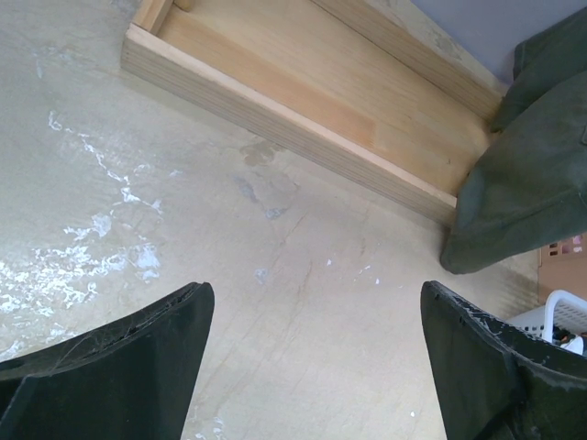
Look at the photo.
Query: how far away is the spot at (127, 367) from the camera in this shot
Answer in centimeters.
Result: 9.1
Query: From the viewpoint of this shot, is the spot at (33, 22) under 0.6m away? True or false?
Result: True.
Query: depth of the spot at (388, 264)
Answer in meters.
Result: 0.492
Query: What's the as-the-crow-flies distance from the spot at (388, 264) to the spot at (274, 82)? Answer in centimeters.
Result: 26.3
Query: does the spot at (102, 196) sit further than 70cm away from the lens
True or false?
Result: False.
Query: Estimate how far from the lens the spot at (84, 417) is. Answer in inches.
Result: 3.0
